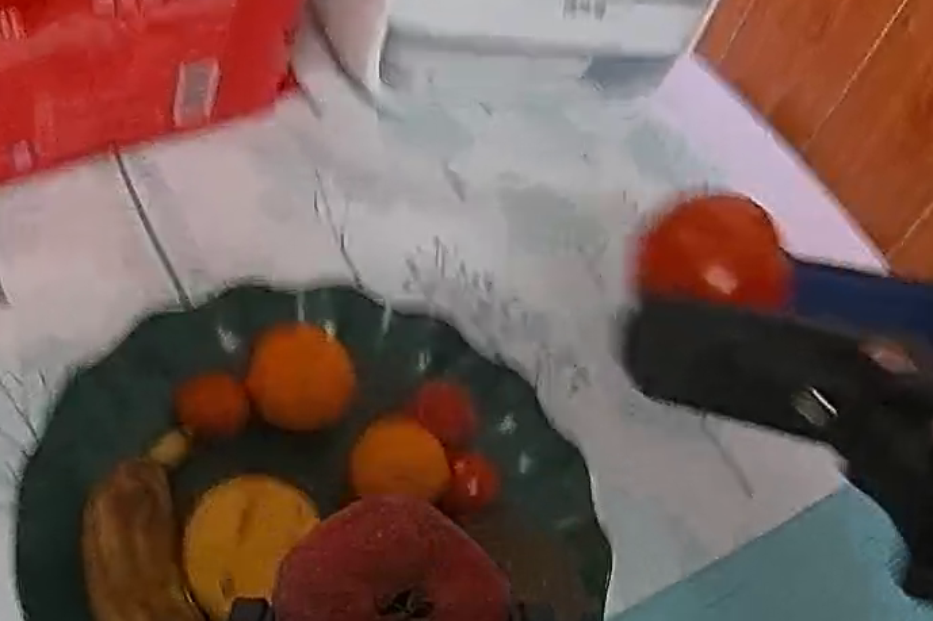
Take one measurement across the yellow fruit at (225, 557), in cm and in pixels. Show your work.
True span ≈ 5.2 cm
Edge pixels: (196, 601), (279, 479)
Span in pixels = √((279 − 196)² + (601 − 479)²) = 148 px
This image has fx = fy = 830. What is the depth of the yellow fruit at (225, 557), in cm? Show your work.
Distance from the camera = focal length × true span ÷ span in pixels = 830 × 5.2 ÷ 148 = 29.2 cm
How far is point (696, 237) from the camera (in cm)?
13.4
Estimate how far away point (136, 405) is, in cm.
33.8
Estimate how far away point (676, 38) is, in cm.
49.1
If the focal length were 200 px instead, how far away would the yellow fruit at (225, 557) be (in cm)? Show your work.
Distance from the camera = focal length × true span ÷ span in pixels = 200 × 5.2 ÷ 148 = 7.0 cm
